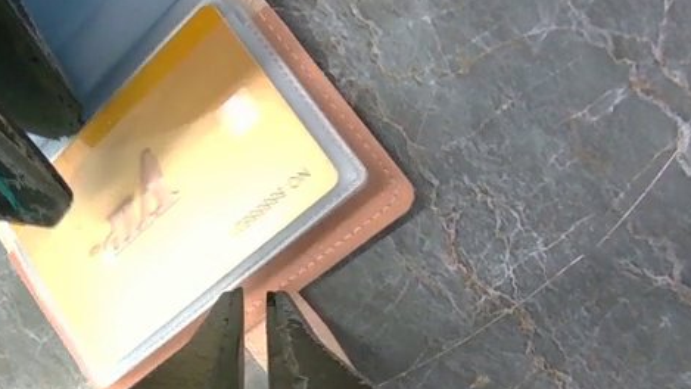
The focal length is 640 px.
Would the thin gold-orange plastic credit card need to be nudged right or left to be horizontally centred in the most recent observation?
right
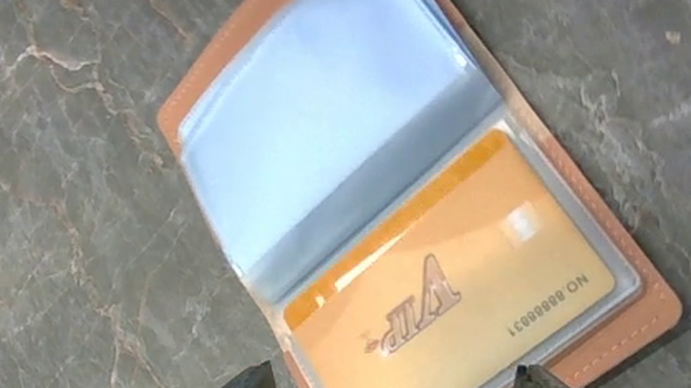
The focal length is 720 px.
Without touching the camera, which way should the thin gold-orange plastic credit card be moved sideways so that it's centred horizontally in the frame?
left
